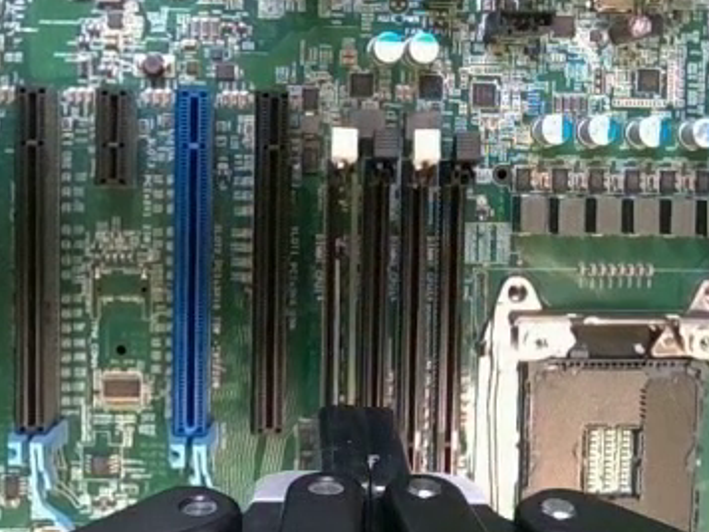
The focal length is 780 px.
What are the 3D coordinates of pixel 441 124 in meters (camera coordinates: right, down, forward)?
(0.024, -0.039, 0.213)

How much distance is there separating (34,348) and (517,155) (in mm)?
139

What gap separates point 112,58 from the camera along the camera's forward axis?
0.20 meters

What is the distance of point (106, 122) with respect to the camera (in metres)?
0.19

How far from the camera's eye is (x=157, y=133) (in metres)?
0.20

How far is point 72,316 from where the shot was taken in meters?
0.21

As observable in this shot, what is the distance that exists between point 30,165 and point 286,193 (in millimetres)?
66

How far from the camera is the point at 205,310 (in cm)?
20.6

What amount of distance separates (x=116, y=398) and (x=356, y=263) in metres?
0.07

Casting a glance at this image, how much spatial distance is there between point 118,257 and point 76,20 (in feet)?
0.21

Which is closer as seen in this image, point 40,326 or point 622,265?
point 40,326

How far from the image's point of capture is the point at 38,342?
0.655 feet

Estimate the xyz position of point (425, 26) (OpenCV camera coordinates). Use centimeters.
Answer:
(1.9, -6.5, 21.0)

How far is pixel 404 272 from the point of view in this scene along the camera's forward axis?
8.39 inches

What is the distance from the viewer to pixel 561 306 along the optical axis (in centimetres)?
22.2

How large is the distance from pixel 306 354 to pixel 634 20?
0.404ft

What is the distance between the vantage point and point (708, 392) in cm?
23.0

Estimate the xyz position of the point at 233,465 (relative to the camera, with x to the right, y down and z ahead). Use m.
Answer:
(-0.033, 0.054, 0.216)

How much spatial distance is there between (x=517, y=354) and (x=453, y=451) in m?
0.03
